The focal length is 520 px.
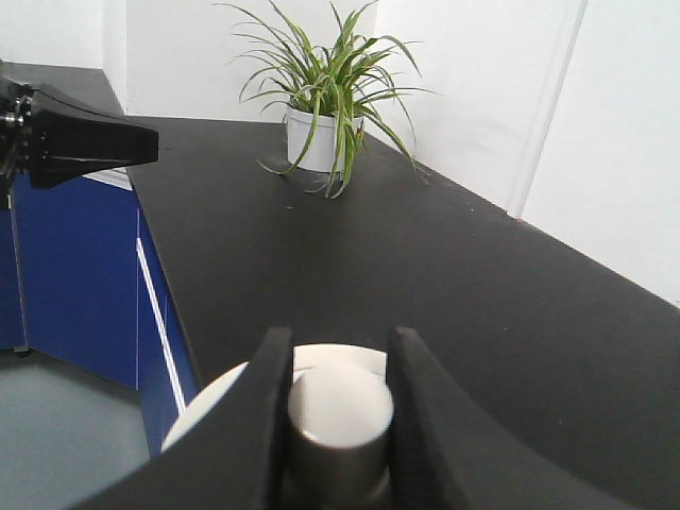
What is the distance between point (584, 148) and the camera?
98.5cm

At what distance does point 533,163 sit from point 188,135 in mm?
810

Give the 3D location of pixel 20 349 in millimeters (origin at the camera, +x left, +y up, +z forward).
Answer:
(904, -320, 1513)

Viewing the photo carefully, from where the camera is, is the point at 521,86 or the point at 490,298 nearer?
the point at 490,298

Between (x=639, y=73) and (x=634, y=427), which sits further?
(x=639, y=73)

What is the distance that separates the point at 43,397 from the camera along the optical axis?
1.43 meters

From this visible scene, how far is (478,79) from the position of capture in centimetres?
120.8

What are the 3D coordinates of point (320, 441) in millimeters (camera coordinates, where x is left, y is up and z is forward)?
(3, -37, 94)

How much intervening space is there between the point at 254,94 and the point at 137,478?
1517 mm

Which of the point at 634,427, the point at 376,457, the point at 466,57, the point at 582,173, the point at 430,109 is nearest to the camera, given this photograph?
the point at 376,457

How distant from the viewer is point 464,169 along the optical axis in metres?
1.26

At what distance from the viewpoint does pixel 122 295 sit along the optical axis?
1.29 m

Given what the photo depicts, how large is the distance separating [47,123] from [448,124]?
106.0cm

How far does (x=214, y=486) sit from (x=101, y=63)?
210.2 centimetres

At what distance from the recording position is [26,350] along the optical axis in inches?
60.36

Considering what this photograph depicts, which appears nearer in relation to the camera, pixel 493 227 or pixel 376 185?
pixel 493 227

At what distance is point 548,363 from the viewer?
2.253 feet

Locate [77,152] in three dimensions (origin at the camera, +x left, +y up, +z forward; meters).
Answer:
(0.197, 0.064, 0.401)

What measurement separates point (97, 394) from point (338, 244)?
0.98 metres

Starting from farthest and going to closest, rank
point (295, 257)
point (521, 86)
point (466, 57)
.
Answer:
1. point (466, 57)
2. point (521, 86)
3. point (295, 257)

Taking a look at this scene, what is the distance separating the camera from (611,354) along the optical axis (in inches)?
28.99

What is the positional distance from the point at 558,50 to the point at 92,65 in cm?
158.0

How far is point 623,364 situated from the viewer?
71.6cm
